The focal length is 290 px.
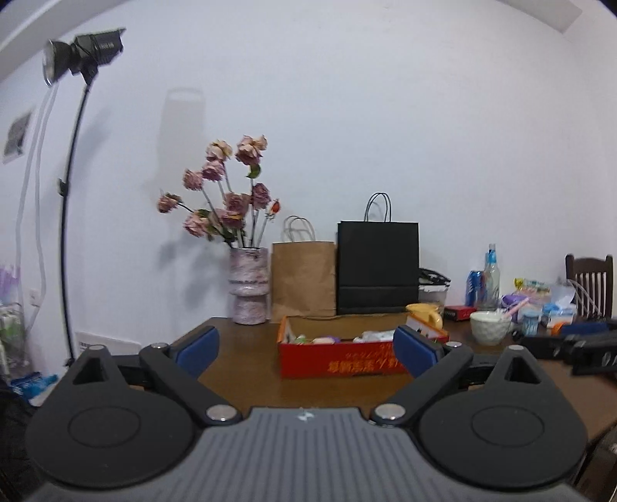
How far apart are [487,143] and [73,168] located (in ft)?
6.210

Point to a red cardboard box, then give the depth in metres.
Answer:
(339, 361), 0.494 metres

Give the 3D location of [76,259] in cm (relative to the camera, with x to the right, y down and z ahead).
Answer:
(-106.9, 0.8, 101.4)

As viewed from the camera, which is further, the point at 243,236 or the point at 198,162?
the point at 198,162

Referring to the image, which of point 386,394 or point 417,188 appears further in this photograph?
point 417,188

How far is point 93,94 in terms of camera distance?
1001 millimetres

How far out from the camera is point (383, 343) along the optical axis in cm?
49.4

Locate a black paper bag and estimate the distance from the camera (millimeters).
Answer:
(378, 267), 866 millimeters

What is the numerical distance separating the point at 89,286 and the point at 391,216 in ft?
4.259

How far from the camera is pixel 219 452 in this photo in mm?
45

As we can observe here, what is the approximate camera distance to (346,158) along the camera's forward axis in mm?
974

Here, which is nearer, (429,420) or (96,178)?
(429,420)

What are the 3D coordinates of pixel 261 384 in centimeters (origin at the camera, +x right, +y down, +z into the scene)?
(-8.0, 22.2, 46.4)

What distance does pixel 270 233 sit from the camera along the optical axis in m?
0.987

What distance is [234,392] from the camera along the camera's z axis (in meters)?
0.428

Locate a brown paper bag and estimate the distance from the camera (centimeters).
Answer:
(303, 278), 91.9 centimeters

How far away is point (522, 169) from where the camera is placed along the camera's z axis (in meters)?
0.946

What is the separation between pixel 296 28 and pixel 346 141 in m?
0.620

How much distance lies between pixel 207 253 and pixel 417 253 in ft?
2.353

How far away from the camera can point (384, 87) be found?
0.965 meters
